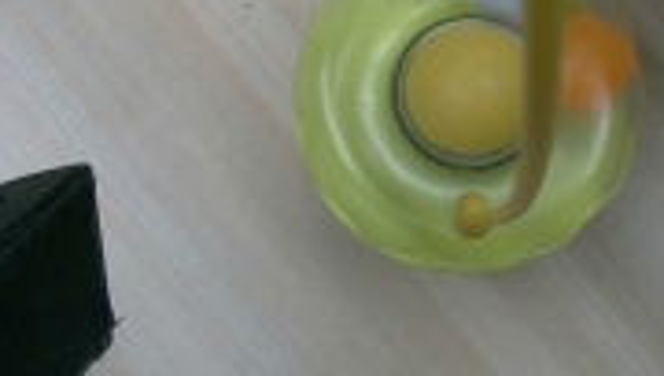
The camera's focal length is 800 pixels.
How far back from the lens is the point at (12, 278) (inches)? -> 3.0 in.
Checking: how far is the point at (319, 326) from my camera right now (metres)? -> Close to 0.243 m.
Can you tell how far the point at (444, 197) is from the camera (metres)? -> 0.190 m or so.
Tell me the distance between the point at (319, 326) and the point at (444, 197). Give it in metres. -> It's about 0.073 m.
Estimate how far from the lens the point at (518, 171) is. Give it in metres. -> About 0.186 m.
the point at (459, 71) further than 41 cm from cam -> No.
